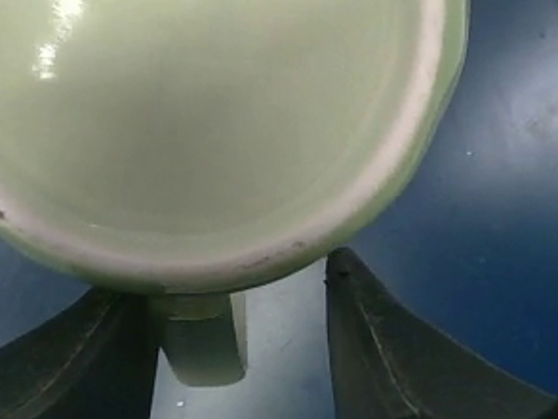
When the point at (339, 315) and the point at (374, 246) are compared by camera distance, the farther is the point at (374, 246).
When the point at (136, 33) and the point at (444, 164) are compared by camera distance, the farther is the point at (444, 164).
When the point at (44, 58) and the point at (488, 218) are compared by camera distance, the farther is the point at (488, 218).
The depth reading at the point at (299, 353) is 205 millimetres.
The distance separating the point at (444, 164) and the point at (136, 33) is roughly 115 millimetres.
